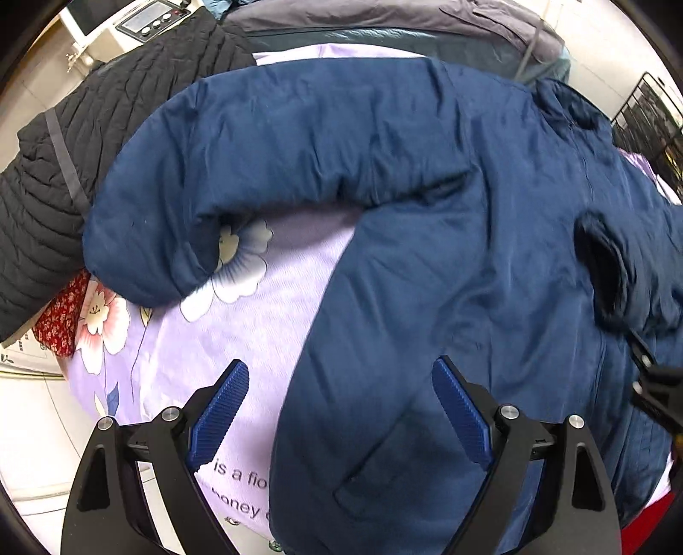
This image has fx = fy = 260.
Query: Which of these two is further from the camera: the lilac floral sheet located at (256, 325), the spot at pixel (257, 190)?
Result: lilac floral sheet located at (256, 325)
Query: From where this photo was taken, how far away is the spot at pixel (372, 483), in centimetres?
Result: 14.0
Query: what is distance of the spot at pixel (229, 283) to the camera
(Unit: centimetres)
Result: 24.3
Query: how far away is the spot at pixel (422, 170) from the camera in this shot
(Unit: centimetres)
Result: 19.2
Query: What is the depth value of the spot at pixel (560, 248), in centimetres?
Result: 19.5
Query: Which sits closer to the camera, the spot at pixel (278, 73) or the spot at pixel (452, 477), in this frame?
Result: spot at pixel (452, 477)
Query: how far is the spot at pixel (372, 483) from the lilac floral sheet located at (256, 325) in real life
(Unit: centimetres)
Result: 16.5
